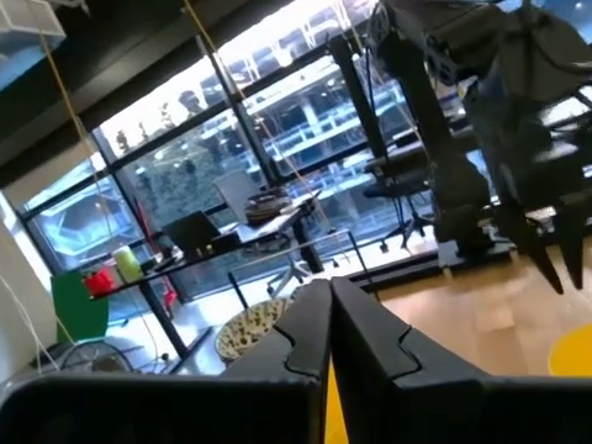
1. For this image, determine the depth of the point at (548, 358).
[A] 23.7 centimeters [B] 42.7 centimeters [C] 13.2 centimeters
[B]
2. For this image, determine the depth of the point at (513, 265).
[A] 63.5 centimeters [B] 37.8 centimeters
[A]
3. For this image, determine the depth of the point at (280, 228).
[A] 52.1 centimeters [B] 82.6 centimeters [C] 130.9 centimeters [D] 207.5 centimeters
[D]
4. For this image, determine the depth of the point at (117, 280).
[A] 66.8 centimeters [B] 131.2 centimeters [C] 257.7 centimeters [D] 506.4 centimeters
[C]
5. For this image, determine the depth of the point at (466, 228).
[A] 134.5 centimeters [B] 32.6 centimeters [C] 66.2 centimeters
[C]
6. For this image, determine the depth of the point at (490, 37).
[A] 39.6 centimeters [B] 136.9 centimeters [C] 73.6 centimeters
[A]
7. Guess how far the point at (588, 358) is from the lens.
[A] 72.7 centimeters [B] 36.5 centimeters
[B]
